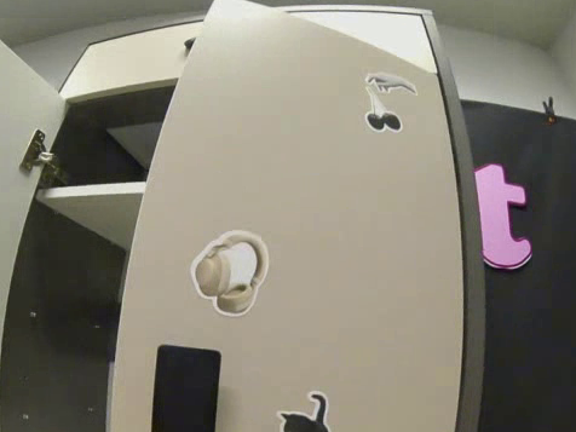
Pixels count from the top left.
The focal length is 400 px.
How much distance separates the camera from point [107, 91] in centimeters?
45.9 cm.
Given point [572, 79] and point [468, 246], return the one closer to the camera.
Point [468, 246].
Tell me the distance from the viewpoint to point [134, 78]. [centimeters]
45.7 cm.
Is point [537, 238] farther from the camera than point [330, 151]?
Yes.
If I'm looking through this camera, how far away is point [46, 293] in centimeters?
44.3 cm.
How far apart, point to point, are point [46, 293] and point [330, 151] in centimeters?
42.4 cm.
